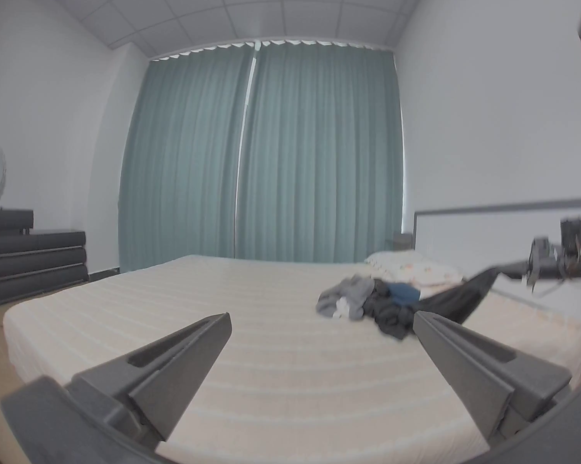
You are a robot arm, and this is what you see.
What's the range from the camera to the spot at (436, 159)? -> 1.21 metres.
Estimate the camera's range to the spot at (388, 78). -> 1.73 metres.
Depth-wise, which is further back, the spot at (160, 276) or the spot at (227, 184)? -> The spot at (227, 184).
